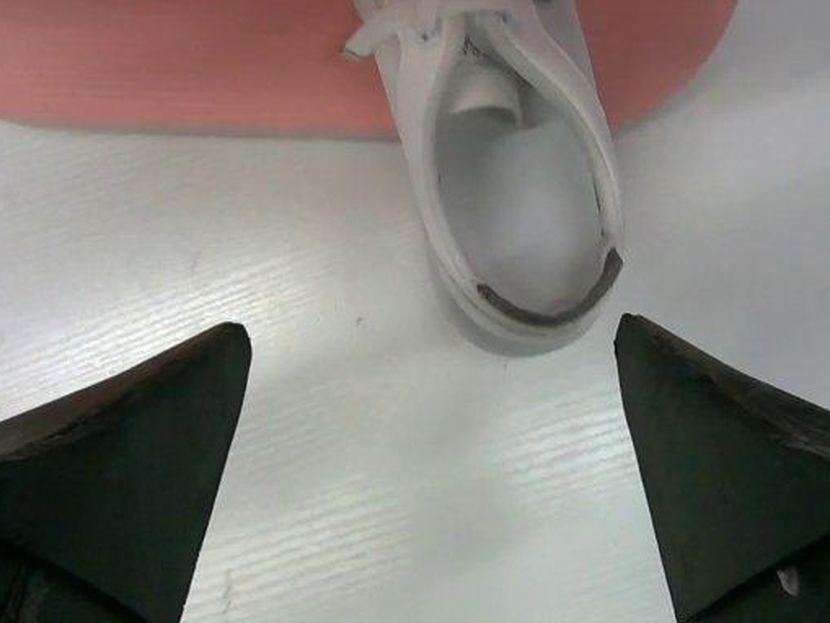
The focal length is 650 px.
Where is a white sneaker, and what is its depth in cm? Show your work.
Position in the image: (473, 35)
Opposite edges: (407, 155), (603, 110)
Span in the image = sqrt((603 - 407)^2 + (155 - 110)^2) = 201 px
Physical span ≈ 6.5 cm
Depth = focal length * physical span / span in the image = 650 * 6.5 / 201 = 21.0 cm
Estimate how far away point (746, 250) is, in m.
0.298
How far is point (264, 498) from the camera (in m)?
0.288
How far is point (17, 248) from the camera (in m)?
0.292
